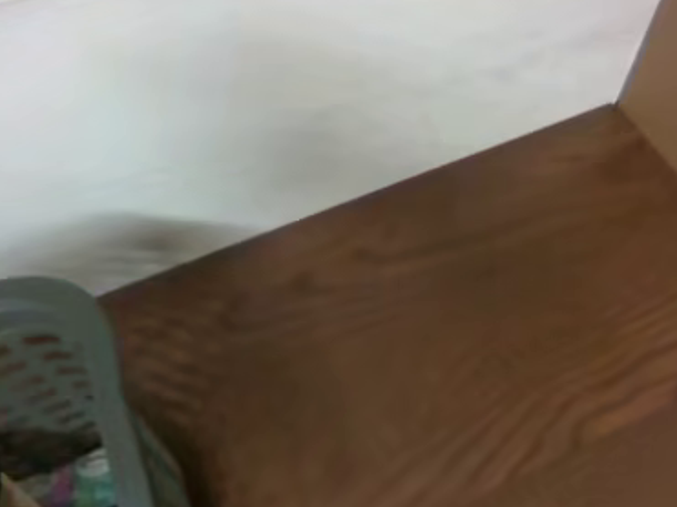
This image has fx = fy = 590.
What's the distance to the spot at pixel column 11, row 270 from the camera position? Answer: Somewhere near 60.4 cm.
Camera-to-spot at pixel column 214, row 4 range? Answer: I'd estimate 44.6 cm.
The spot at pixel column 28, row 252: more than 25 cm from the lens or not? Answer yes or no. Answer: yes
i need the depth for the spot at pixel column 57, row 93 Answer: Maybe 45.8 cm.
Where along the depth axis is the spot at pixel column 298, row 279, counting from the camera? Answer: Estimated at 67.2 cm.
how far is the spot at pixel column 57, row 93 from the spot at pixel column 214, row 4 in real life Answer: Around 13.9 cm, point to point.
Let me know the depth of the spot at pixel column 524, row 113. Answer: Around 70.2 cm.
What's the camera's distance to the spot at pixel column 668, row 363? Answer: The depth is 57.4 cm.
